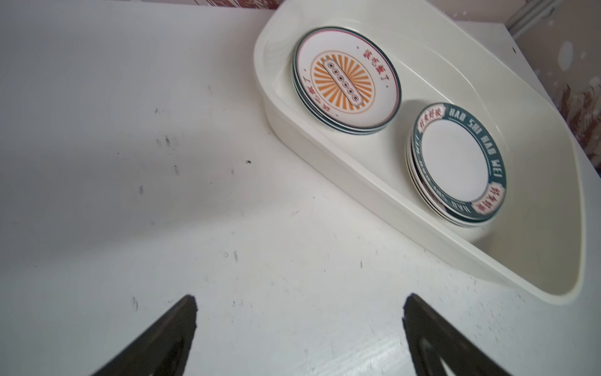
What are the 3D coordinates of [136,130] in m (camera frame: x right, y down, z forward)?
(-0.192, -0.059, 0.250)

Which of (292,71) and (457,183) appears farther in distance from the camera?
(457,183)

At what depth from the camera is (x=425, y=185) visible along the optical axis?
11.94 inches

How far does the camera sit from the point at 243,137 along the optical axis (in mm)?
282

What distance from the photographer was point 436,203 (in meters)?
0.297

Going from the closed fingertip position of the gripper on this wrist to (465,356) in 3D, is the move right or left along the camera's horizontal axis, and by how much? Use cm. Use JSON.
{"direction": "right", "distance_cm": 5.0}

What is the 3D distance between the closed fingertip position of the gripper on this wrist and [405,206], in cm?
15.6

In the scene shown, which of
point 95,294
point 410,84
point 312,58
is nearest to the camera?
point 95,294

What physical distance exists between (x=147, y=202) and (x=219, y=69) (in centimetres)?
19.4

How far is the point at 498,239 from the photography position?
338 millimetres

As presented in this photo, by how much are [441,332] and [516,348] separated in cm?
38.3

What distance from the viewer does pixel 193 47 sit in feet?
0.997

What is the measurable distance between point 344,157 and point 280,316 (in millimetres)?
174

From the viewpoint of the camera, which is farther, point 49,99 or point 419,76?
point 419,76

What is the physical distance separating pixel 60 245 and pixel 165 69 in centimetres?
21.9

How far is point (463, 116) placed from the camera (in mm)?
364

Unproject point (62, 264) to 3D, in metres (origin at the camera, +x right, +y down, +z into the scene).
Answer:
(-0.222, 0.071, 0.198)

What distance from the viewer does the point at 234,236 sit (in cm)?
24.3

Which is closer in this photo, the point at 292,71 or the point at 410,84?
the point at 292,71

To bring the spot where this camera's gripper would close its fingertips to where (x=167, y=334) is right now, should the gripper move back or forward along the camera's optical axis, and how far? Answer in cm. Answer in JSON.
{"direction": "back", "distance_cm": 2.0}

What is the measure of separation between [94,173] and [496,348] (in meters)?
0.540

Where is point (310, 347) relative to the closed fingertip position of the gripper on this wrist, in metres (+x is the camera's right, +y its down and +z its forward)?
(0.013, 0.116, 0.136)

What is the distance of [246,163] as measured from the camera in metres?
0.272

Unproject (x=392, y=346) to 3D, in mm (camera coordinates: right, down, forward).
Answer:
(111, 182, 253)

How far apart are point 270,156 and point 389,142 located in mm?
200

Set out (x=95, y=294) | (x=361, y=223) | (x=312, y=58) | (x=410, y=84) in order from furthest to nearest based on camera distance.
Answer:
(x=410, y=84) → (x=312, y=58) → (x=361, y=223) → (x=95, y=294)

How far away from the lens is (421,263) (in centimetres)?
29.8
